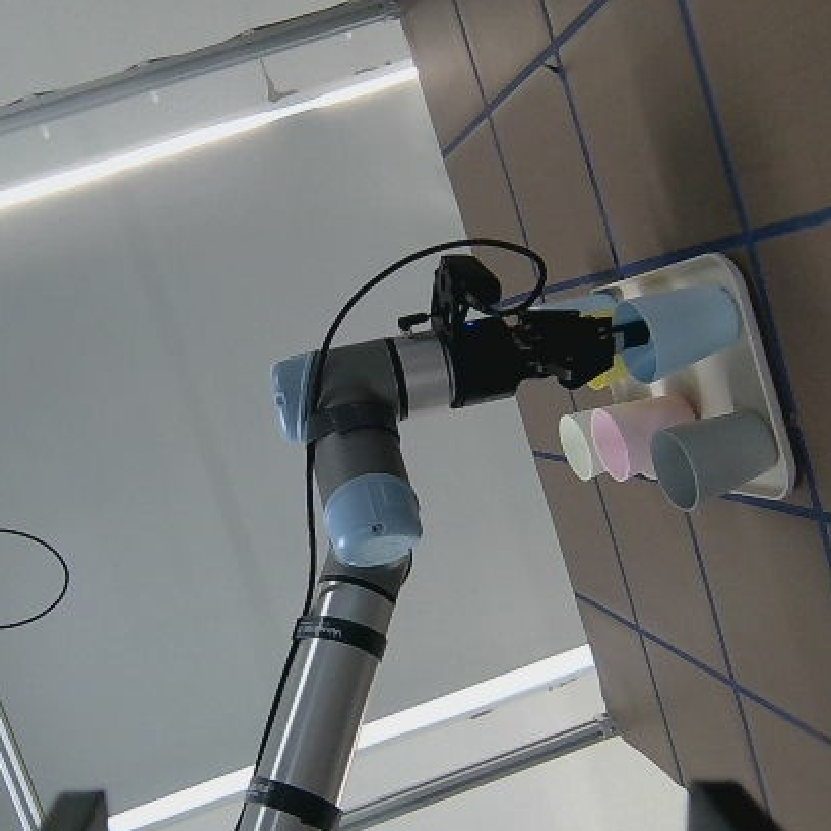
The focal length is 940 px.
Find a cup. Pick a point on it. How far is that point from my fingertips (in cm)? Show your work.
Where the fingertips would meet: at (392, 809), depth ≈ 16.0 cm
Cup: at (706, 458), depth ≈ 79.5 cm
Ahead = object depth - fingertip depth = 79.5 - 16.0 = 63.5 cm
Right of the fingertips ≈ 31.0 cm
Down from the fingertips ≈ -6.7 cm
Total distance = √(ahead² + right² + down²) = √(63.5² + 31.0² + (-6.7)²) = 71.0 cm
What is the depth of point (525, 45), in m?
1.030
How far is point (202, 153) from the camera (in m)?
2.581
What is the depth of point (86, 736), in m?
2.734
